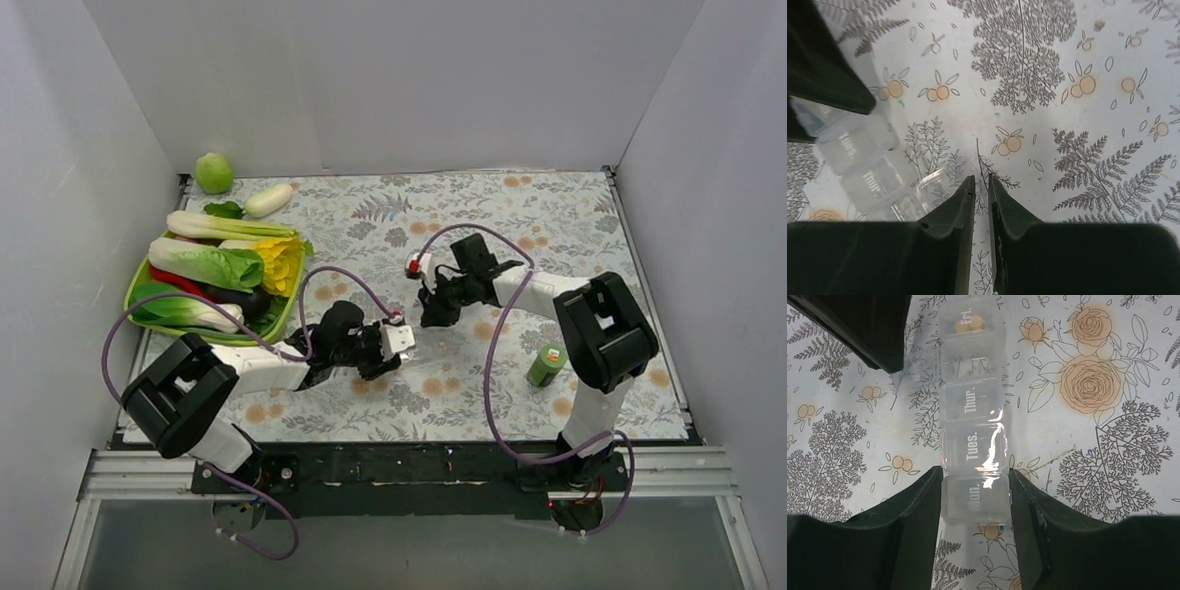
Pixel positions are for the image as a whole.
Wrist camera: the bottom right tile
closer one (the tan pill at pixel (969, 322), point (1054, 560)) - Point (1054, 560)
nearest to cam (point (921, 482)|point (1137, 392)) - Point (921, 482)
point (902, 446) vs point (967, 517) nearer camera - Point (967, 517)
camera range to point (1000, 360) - 17 centimeters
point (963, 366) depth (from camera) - 17 centimeters
